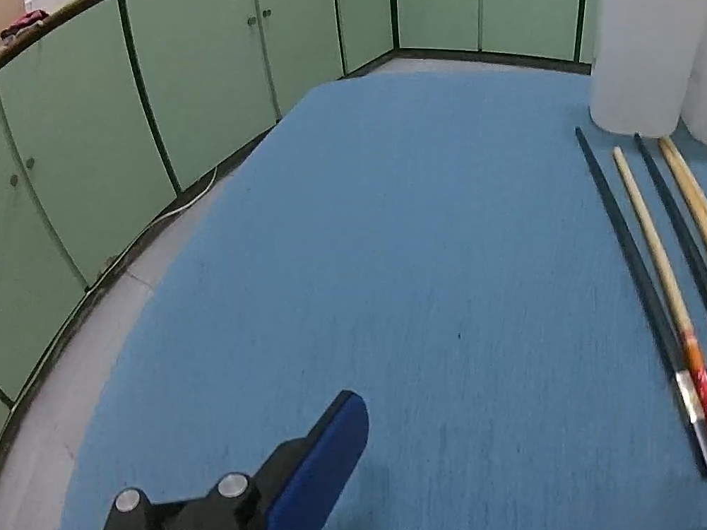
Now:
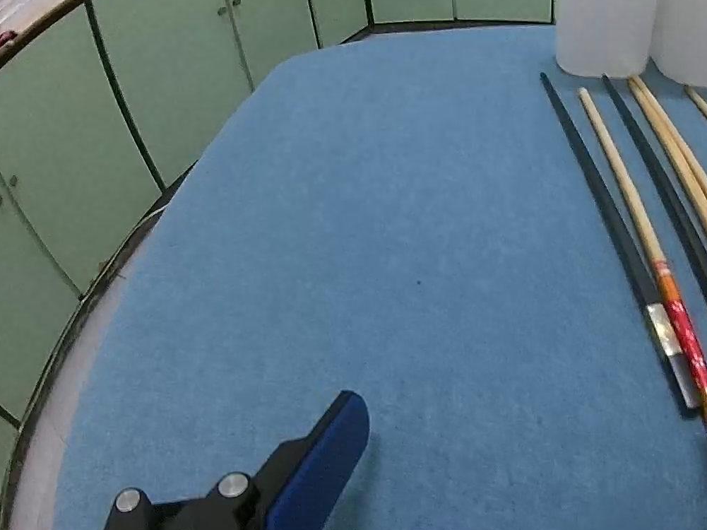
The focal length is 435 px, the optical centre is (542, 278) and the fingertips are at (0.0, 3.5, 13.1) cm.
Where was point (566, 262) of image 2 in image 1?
[596, 323]
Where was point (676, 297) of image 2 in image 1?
[701, 365]
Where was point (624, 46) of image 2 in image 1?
[657, 107]
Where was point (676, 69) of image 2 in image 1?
[705, 132]
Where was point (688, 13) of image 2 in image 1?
out of view
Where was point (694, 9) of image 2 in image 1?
out of view
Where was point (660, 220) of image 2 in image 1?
[688, 288]
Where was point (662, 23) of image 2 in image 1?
[696, 87]
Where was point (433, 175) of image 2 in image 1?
[466, 222]
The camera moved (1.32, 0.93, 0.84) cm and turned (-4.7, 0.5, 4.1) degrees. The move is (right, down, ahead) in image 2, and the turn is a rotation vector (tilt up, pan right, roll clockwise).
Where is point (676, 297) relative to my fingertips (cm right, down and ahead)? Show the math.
Match in image 1: (701, 365)
Lens distortion: too large to triangulate
Depth by eye ≈ 15.0 cm
Right of the camera ≈ 4.8 cm
Down from the camera ≈ 0.7 cm
Offset = (right, down, depth) − fingertips = (4.8, 0.7, 15.0) − (0.0, 3.5, 13.1) = (4.8, -2.8, 1.9) cm
Would the fingertips close on that exact spot? no
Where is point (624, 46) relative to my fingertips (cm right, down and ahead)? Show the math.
Match in image 1: (657, 107)
Lens distortion: significant, but it mostly cancels in the depth
With the camera's turn undone = (657, 107) rotated by (4.7, -0.5, -4.1) degrees = (643, 57)
Parallax in x = 643 − 624 = 19 px
Pixels from centre = 643 − 542 = 101 px
Depth = (focal length × move right − pixels from centre × move ahead) ÷ parallax = (435 × 1.32 − 101 × 0.84) ÷ 19 = (574.2 − 84.84) ÷ 19 = 489.36 ÷ 19 = 25.8 cm
Right of the camera ≈ 5.4 cm
Down from the camera ≈ -15.6 cm
Offset = (right, down, depth) − fingertips = (5.4, -15.6, 25.8) − (0.0, 3.5, 13.1) = (5.4, -19.1, 12.7) cm
Would the fingertips close on that exact spot? no
